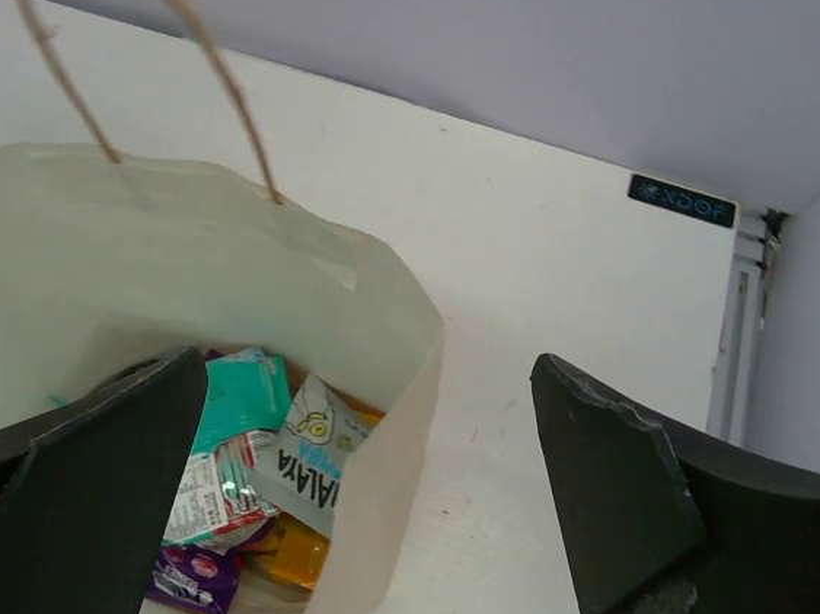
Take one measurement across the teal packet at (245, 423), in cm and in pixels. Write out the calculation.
Actual size ≈ 13.3 cm
Edges: (216, 541), (263, 351)
Size in pixels = √((263 - 216)² + (541 - 351)²) = 196 px
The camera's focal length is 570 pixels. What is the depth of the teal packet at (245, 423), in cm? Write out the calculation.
Distance from the camera = focal length · actual size / size in pixels = 570 · 13.3 / 196 = 38.7 cm
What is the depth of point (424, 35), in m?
0.57
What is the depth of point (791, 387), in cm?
49.0
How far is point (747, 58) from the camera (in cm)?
47.0
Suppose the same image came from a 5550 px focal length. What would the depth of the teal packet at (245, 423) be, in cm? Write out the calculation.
Distance from the camera = focal length · actual size / size in pixels = 5550 · 13.3 / 196 = 376.6 cm
